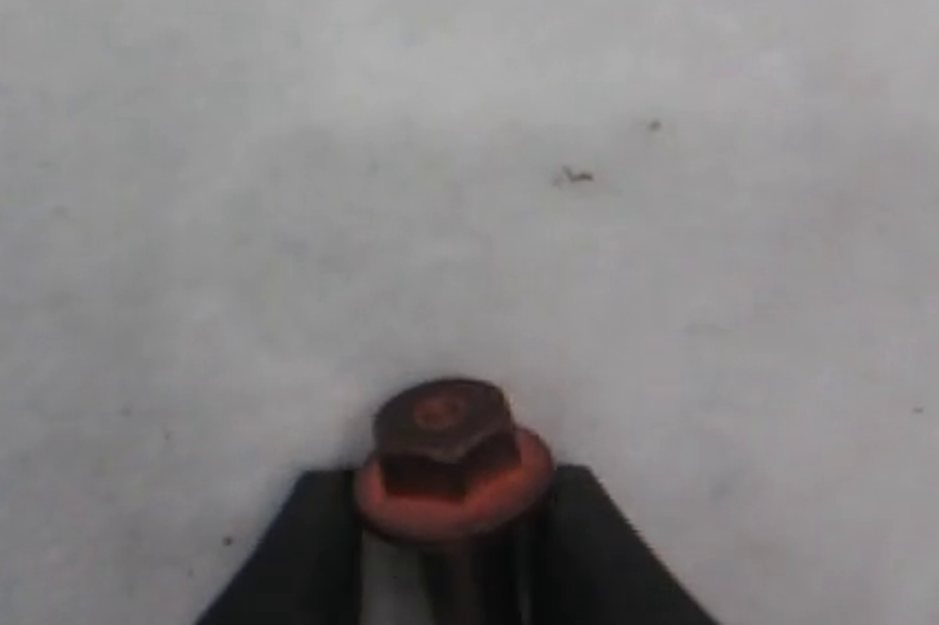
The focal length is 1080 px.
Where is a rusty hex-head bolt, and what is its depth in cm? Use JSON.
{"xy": [456, 469], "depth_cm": 9.6}
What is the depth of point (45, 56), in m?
0.10
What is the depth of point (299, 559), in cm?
8.6
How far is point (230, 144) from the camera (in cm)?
10.0
